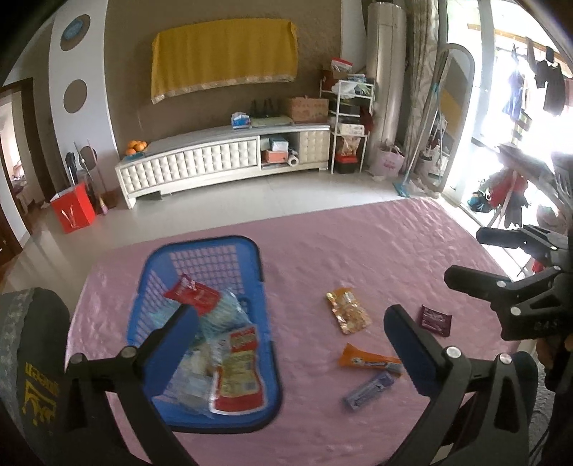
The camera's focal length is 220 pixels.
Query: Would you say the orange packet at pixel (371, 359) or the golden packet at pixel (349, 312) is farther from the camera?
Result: The golden packet
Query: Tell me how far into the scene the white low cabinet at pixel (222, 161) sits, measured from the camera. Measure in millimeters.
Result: About 1488mm
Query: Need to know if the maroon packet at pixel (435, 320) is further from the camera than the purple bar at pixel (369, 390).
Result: Yes
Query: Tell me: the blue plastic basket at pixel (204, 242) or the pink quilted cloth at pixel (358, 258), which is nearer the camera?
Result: The blue plastic basket
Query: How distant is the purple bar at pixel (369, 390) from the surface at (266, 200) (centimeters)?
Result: About 134.6cm
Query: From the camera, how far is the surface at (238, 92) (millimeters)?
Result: About 1441mm
